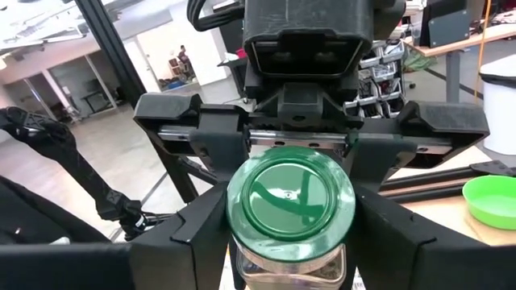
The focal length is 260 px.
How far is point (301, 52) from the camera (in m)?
0.116
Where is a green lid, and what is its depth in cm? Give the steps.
Position in the image: (291, 196)
Opposite edges: (227, 204), (354, 204)
Size in the image = 354 − 227 = 127 px
Real size ≈ 4.1 cm
Distance from the camera = focal length × real size ÷ size in the image = 260 × 4.1 ÷ 127 = 8.4 cm
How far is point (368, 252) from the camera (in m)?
0.081
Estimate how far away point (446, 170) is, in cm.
61.8
